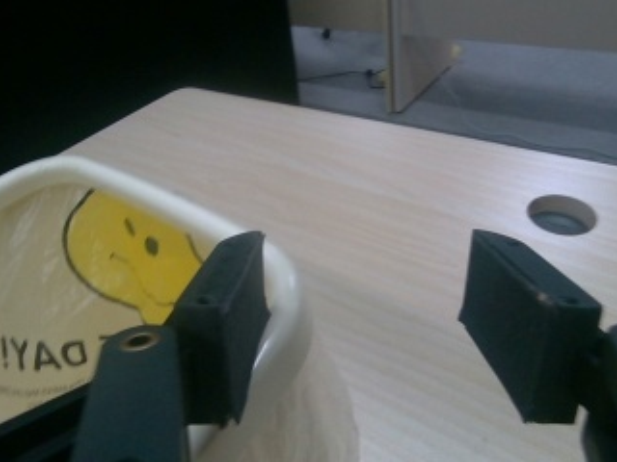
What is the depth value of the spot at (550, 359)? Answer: Approx. 7.0 cm.
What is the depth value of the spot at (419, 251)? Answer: Approx. 31.8 cm.
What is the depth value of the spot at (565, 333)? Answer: Approx. 6.8 cm.
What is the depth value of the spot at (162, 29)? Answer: Approx. 101.1 cm.
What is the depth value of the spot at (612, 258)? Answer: Approx. 28.3 cm.
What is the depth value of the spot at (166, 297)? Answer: Approx. 17.3 cm.
